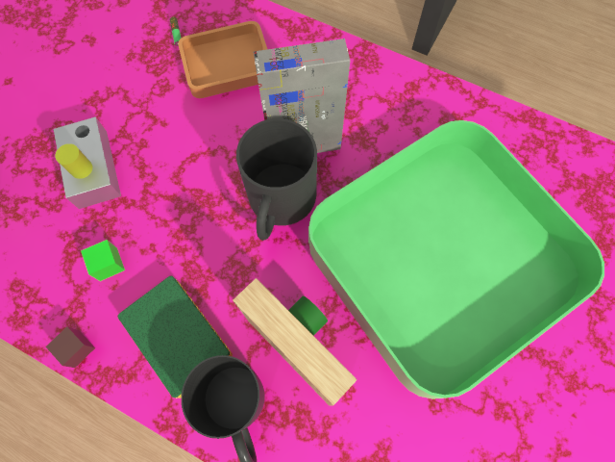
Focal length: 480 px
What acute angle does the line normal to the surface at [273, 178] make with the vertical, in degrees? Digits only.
0

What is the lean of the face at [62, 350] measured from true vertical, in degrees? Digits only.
90

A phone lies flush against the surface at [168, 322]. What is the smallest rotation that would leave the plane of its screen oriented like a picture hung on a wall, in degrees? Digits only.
90

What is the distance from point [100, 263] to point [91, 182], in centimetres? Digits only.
10.0

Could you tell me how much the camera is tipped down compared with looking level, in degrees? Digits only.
70

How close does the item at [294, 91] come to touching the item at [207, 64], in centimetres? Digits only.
8.9

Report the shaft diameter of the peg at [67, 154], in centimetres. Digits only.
2.6

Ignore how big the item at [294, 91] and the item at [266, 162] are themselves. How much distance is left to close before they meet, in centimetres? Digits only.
0.6

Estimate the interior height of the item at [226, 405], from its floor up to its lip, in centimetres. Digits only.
8.2

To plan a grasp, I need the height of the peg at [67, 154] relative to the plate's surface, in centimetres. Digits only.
3.5

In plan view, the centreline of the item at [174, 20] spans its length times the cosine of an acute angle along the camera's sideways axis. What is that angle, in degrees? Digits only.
75

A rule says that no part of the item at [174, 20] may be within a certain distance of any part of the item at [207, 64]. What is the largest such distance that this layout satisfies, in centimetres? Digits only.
0.6

